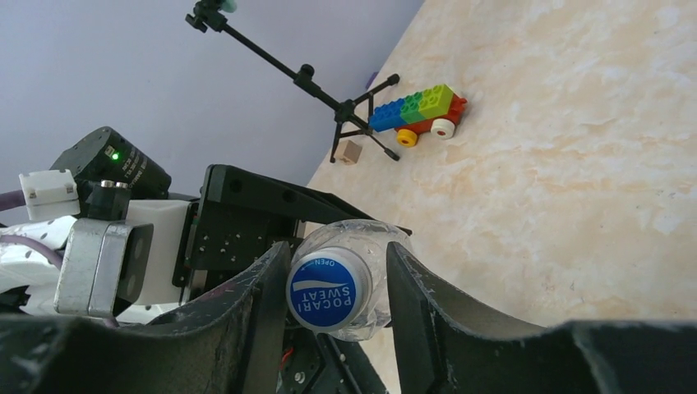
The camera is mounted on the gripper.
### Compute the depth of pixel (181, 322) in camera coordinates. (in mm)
Approximately 69 mm.

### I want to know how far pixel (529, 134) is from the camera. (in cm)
Approximately 35.1 cm.

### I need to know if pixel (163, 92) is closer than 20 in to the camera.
Nope.

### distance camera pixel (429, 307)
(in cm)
Approximately 8.3 cm.

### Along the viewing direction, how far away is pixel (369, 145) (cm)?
Approximately 59.0 cm.

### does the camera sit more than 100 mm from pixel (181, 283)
Yep.

